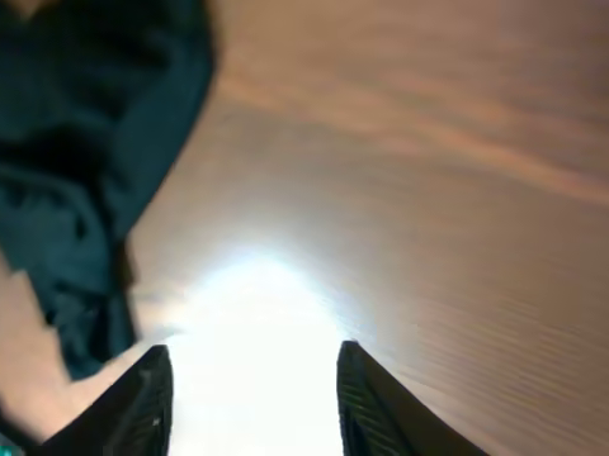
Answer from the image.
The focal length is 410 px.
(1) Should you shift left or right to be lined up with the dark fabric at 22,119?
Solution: left
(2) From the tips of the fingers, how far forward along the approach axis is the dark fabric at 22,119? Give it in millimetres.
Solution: 283 mm
